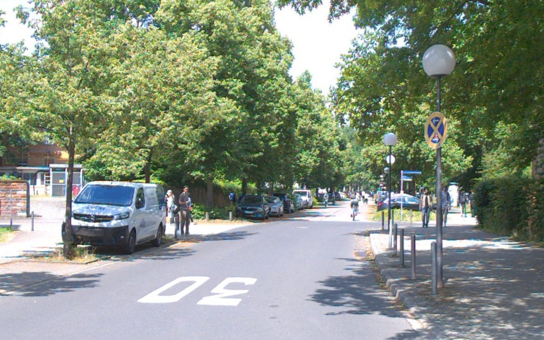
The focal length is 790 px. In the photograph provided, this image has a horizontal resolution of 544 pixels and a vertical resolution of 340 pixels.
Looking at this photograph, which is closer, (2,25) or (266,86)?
(2,25)

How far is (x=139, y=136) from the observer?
2616 cm

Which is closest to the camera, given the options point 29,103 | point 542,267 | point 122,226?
point 542,267

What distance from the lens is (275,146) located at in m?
52.4

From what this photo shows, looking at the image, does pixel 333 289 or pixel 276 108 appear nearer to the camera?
pixel 333 289

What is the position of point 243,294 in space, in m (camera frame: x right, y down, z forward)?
(-0.45, 1.85, 12.28)

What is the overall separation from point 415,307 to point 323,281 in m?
3.58

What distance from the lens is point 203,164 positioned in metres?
43.3

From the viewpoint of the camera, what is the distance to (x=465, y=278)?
46.5 ft

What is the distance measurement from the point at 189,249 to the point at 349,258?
17.5 ft

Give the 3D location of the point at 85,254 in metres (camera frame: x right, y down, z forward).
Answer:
(-4.60, 1.98, 19.46)

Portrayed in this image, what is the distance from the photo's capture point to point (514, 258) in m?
18.1

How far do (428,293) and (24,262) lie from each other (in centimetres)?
974

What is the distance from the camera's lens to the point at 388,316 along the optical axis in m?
10.3

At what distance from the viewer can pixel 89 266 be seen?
17486 mm

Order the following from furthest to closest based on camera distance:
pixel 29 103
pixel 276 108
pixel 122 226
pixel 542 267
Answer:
pixel 276 108
pixel 122 226
pixel 29 103
pixel 542 267

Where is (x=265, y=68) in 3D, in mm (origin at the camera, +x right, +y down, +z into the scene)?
(-403, -5509, 45187)

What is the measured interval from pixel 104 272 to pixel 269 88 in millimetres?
29755

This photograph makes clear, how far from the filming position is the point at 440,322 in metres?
9.82

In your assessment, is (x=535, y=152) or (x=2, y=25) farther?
(x=535, y=152)

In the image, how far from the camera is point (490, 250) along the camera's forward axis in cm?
2043

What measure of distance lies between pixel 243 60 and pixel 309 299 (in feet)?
114

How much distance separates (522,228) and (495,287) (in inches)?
576
